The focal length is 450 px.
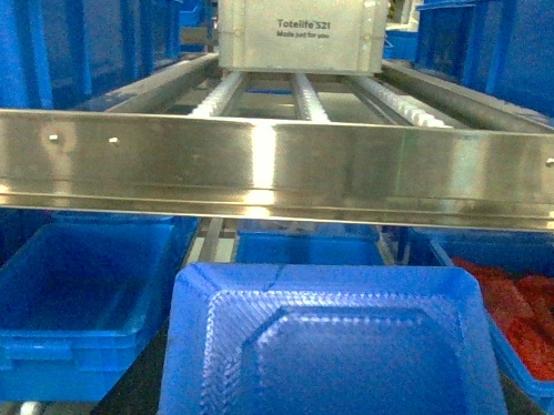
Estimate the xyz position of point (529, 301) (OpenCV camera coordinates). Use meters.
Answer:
(0.566, 0.212, 1.011)

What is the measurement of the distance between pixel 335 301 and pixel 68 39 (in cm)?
51.3

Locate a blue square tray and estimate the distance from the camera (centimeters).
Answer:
(333, 374), 6.2 centimeters

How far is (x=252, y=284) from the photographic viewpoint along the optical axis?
0.214 ft

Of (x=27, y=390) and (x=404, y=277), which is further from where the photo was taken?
(x=27, y=390)

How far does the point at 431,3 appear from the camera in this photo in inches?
43.57

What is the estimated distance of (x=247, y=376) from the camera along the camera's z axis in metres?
0.06

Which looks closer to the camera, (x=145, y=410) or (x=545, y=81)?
(x=145, y=410)

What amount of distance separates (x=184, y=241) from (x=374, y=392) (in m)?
1.23

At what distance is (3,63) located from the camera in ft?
1.32

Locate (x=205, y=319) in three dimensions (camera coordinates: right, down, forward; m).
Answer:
(-0.010, 0.016, 0.064)

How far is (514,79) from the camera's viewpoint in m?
0.64

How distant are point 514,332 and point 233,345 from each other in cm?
99.5

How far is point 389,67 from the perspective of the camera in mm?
1039

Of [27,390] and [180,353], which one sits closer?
[180,353]

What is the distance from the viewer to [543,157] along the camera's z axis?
1.379ft

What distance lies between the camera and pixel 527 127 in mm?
483
